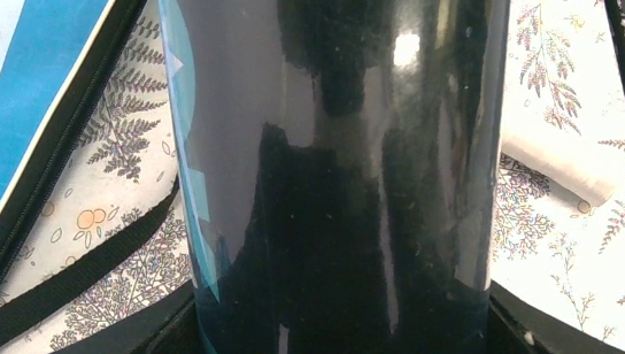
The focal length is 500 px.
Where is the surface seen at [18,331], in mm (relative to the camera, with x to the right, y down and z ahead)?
(-152, 80, 263)

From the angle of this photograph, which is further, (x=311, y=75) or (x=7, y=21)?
(x=7, y=21)

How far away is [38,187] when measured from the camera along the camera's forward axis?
10.94 inches

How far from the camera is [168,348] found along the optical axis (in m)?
0.09

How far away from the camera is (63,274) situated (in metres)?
0.26

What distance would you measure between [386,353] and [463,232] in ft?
0.08

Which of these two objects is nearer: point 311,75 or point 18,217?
point 311,75

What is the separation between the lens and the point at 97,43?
29.2 centimetres

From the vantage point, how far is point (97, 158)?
304 mm

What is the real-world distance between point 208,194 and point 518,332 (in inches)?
2.43

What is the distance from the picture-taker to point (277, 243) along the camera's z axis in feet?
0.26

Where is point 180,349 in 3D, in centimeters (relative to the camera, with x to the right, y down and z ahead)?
(-2.5, 3.4, 9.6)

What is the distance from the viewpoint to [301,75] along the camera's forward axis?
0.07m

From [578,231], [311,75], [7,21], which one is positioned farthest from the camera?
[7,21]

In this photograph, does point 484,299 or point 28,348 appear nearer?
point 484,299

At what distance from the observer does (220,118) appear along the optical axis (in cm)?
7.8

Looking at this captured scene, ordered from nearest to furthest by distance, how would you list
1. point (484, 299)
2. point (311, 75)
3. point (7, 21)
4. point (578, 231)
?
point (311, 75) < point (484, 299) < point (578, 231) < point (7, 21)

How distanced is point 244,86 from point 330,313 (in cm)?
3.8

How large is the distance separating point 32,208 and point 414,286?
258 millimetres

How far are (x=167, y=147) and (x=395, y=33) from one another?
9.94 inches

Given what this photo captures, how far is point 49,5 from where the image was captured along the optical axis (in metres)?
0.31

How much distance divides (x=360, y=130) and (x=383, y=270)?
0.02m

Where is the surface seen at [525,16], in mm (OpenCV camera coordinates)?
(140, -105, 319)
